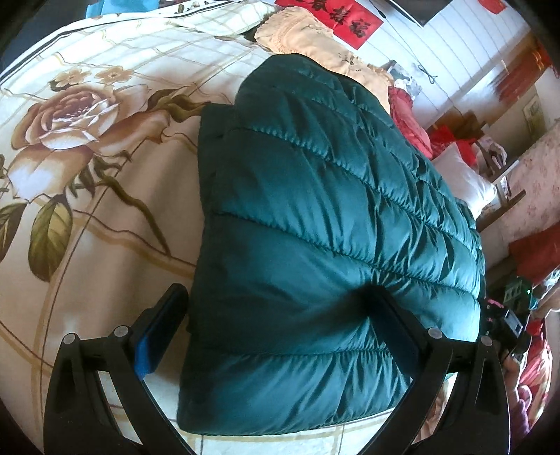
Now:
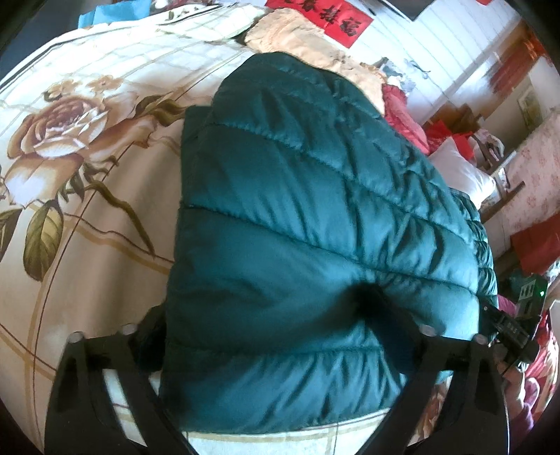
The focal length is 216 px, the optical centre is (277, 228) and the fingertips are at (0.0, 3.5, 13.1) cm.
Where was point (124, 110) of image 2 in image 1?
[135, 103]
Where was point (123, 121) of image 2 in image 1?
[134, 114]
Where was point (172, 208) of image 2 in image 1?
[188, 208]
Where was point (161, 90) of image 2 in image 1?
[173, 85]
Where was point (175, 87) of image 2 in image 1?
[188, 82]
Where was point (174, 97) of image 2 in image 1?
[187, 92]
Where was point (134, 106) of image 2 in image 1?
[146, 100]
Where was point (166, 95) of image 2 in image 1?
[179, 89]
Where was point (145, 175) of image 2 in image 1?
[161, 172]
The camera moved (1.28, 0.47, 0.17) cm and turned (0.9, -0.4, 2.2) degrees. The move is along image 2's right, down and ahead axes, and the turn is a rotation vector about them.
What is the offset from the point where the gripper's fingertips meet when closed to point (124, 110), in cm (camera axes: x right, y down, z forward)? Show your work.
Match in image 1: (135, 103)
Lens distortion: too large to triangulate
Estimated depth ≈ 15.6 cm
Right of the camera ≈ -15.8 cm
Down from the camera ≈ -12.3 cm
Offset = (right, down, depth) - fingertips = (-15.8, -12.3, 15.6) - (0.0, 3.5, 13.1) = (-15.8, -15.8, 2.5) cm
Between the fingers? no
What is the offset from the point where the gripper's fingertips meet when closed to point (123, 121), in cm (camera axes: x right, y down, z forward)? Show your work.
Match in image 1: (134, 114)
Lens distortion: too large to triangulate
Estimated depth ≈ 15.0 cm
Right of the camera ≈ -15.0 cm
Down from the camera ≈ -10.5 cm
Offset = (right, down, depth) - fingertips = (-15.0, -10.5, 15.0) - (0.0, 3.5, 13.1) = (-15.0, -14.0, 1.9) cm
Between the fingers? no
